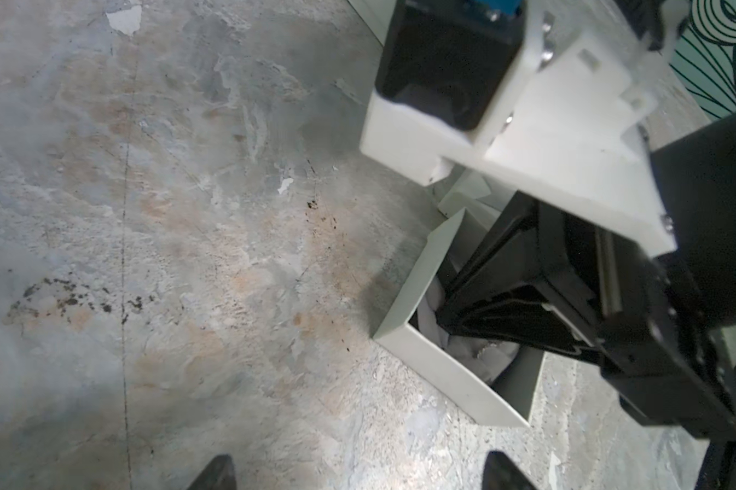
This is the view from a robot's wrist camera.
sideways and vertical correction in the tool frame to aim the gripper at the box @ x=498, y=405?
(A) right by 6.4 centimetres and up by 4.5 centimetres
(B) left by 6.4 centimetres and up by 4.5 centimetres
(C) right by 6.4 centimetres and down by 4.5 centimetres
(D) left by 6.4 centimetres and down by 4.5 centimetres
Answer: C
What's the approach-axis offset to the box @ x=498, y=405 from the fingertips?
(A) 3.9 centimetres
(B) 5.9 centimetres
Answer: B
